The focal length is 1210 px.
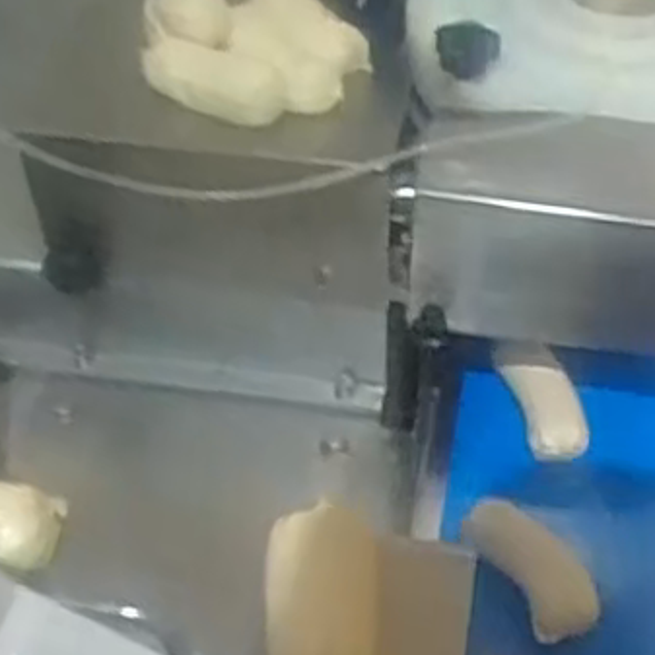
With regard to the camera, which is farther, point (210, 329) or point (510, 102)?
point (210, 329)

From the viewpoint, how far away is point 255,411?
84.8 cm

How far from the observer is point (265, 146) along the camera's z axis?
0.703 metres

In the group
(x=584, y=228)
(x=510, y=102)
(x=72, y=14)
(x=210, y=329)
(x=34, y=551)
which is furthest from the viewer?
(x=72, y=14)

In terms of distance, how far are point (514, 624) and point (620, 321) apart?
0.192 m

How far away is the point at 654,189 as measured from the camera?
25.74 inches

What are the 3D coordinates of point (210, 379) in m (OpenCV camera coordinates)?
(-0.081, 0.037, 0.846)

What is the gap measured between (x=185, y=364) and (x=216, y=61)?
8.67 inches

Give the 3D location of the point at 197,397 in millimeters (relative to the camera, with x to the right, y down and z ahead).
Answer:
(-90, 49, 848)

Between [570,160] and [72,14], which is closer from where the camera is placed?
[570,160]

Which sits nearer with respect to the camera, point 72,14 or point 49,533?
point 49,533

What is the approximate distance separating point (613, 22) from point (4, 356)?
0.459 metres

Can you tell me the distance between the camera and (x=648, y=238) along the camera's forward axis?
0.659 m

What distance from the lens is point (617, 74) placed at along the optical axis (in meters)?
0.723

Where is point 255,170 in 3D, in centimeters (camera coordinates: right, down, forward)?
(-4.0, -8.9, 69.7)

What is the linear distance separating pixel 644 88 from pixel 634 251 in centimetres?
11.1

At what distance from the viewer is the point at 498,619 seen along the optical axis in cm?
67.3

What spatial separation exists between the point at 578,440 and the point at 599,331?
0.078 metres

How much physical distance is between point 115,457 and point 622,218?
1.327 ft

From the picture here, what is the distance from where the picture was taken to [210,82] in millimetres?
712

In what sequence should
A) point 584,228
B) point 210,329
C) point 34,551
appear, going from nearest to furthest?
point 34,551 < point 584,228 < point 210,329

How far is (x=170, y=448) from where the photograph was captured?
855 millimetres

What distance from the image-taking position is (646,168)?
0.665m
